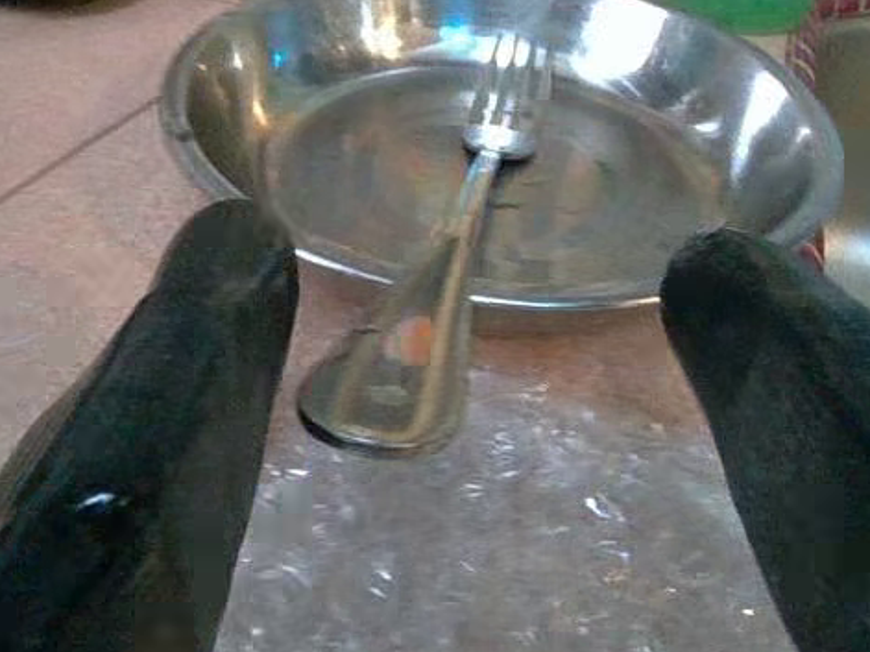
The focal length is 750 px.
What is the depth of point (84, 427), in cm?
6.1
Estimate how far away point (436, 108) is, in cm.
22.7
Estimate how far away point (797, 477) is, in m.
0.071
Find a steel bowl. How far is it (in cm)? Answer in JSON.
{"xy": [316, 102], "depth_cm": 21.5}
